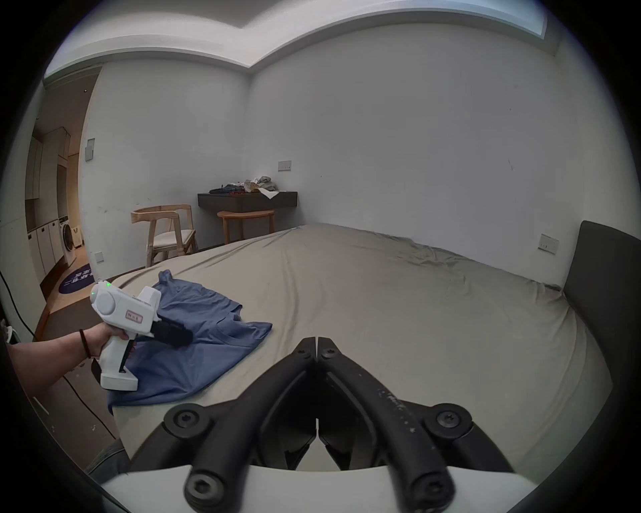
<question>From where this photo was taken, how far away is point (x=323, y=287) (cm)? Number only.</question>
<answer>60.5</answer>
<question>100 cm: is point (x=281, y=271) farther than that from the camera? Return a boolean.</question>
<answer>false</answer>
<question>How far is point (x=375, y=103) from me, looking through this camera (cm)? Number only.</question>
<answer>103.1</answer>
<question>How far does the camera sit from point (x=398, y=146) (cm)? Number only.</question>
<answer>105.7</answer>
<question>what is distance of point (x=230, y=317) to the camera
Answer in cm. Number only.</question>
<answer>41.8</answer>
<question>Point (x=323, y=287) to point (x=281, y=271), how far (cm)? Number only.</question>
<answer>18.2</answer>
